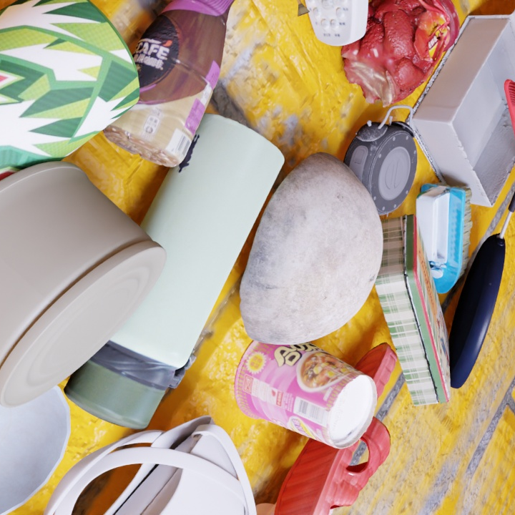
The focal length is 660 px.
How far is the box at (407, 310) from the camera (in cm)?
73.4
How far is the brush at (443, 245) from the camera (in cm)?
78.3
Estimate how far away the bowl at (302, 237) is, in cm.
57.7
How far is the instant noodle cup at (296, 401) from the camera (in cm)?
62.0
